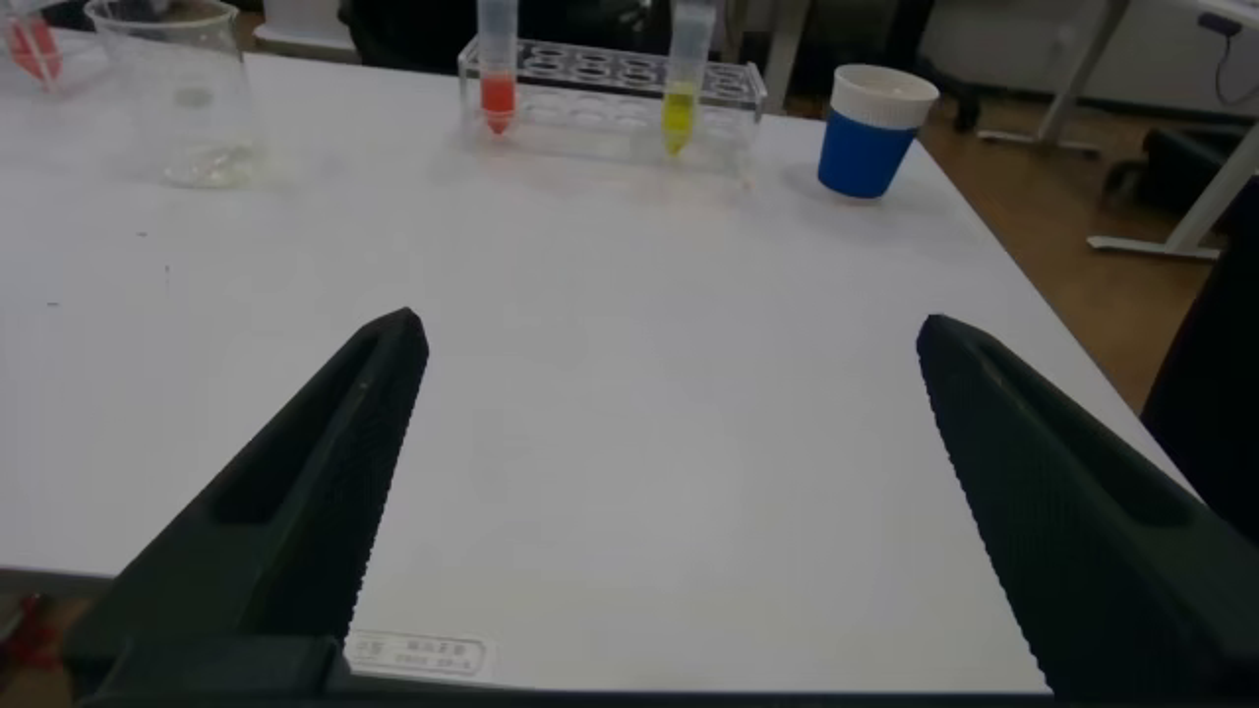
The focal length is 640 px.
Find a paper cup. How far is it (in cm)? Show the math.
Location: (880, 97)
Opposite edges: (867, 197), (888, 69)
Span in pixels = sqrt((888 - 867)**2 + (197 - 69)**2) = 130 px
Actual span ~ 9.6 cm
Distance = focal length * actual span / span in pixels = 640 * 9.6 / 130 = 47.3 cm
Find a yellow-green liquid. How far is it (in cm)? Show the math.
Location: (679, 97)
Opposite edges: (673, 154), (682, 84)
Span in pixels = sqrt((682 - 673)**2 + (154 - 84)**2) = 71 px
Actual span ~ 5.6 cm
Distance = focal length * actual span / span in pixels = 640 * 5.6 / 71 = 50.5 cm
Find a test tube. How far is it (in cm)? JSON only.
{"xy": [496, 99], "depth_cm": 50.7}
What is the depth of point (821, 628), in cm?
24.2
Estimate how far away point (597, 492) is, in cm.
27.8
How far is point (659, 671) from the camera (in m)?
0.223
